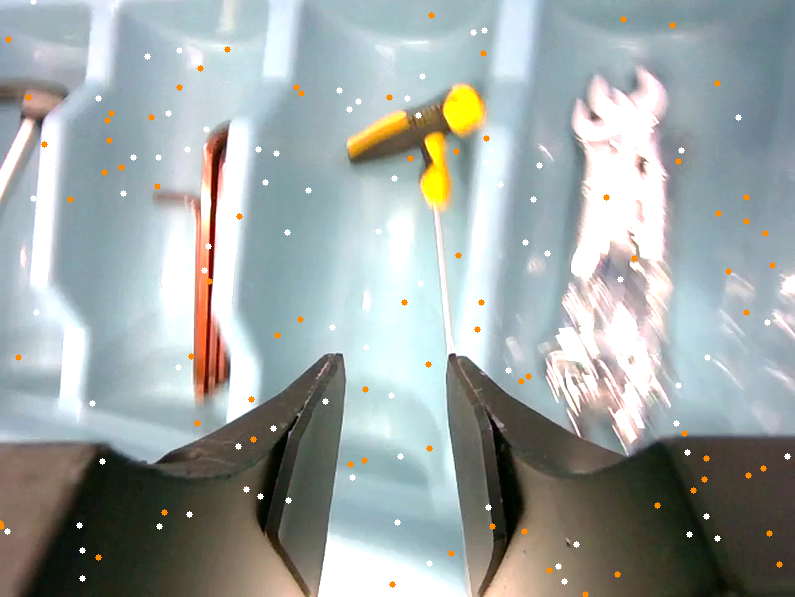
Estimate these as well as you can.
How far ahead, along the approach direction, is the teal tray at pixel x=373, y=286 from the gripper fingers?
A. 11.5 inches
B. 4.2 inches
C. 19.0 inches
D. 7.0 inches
B.

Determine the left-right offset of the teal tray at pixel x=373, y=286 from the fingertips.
Left 0.5 inches.

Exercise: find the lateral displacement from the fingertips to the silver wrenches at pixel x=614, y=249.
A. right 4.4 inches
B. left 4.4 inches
A.

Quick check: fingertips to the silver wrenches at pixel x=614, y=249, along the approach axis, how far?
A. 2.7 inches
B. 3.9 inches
B.

